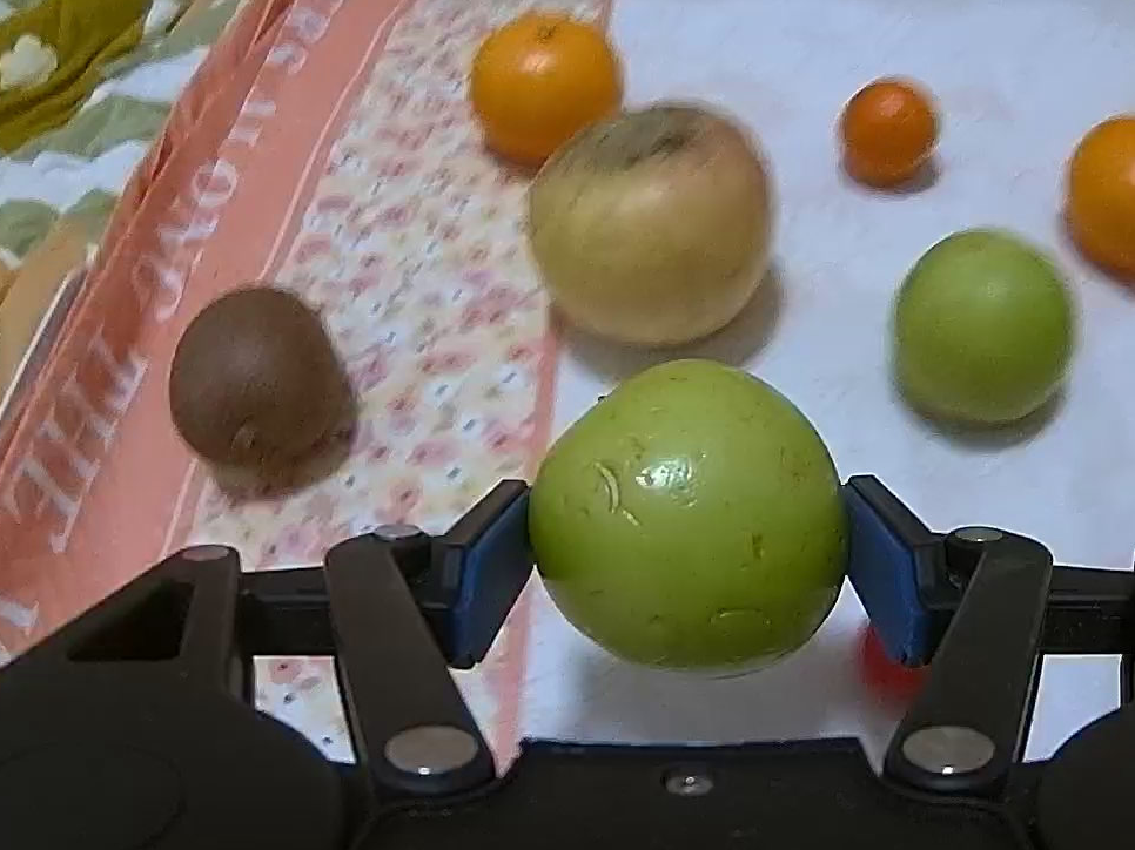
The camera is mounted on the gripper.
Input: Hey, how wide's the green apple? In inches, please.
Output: 2.0 inches
